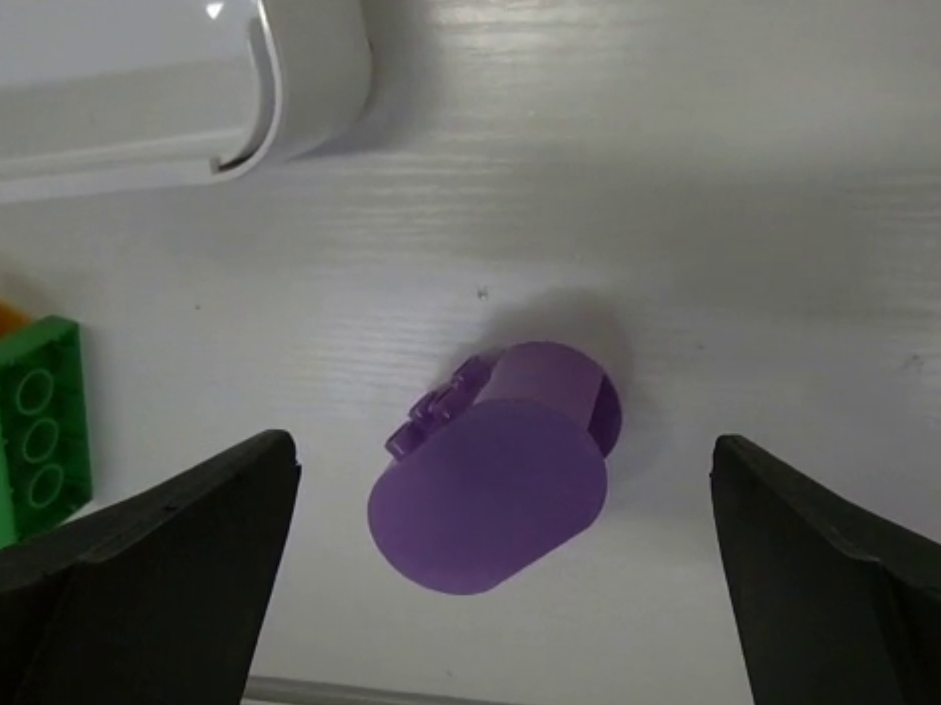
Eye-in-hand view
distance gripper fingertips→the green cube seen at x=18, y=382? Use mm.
144 mm.
